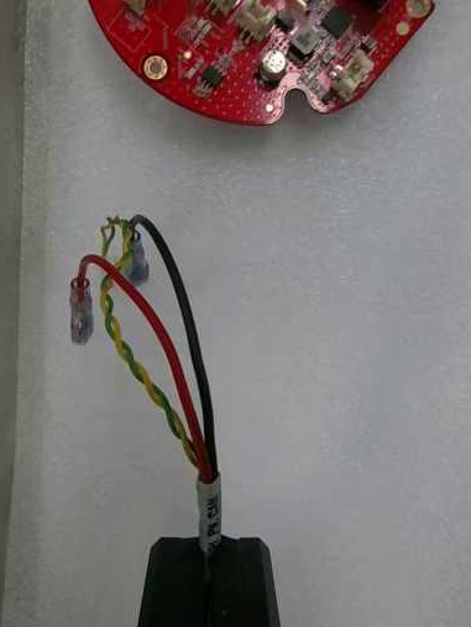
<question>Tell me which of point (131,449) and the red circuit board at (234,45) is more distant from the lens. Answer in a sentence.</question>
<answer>Out of point (131,449) and the red circuit board at (234,45), the one further from the camera is point (131,449).</answer>
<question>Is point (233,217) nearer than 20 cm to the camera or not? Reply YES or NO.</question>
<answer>YES</answer>
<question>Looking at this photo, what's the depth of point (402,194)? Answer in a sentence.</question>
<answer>The distance from the camera to point (402,194) is 14.0 cm.</answer>
